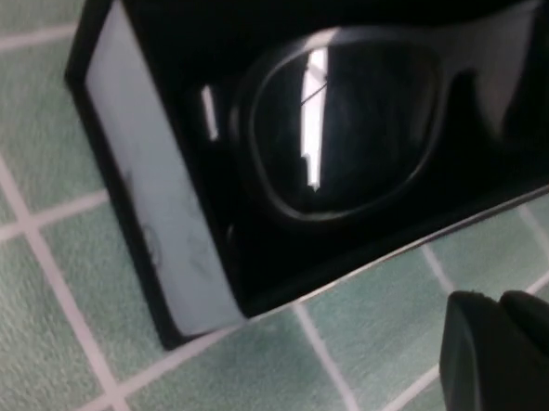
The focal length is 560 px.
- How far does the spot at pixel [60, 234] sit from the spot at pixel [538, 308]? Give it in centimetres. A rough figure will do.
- It's about 10 cm.
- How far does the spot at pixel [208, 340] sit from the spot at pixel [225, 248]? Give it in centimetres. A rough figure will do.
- It's about 4 cm.
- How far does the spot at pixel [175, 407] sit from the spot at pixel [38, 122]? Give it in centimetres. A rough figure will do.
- It's about 7 cm.
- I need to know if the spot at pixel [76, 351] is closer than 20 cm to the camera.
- yes
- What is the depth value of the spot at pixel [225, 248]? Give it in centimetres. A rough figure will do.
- That's 10 cm.
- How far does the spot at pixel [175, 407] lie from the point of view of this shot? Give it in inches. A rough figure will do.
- Close to 5 in.
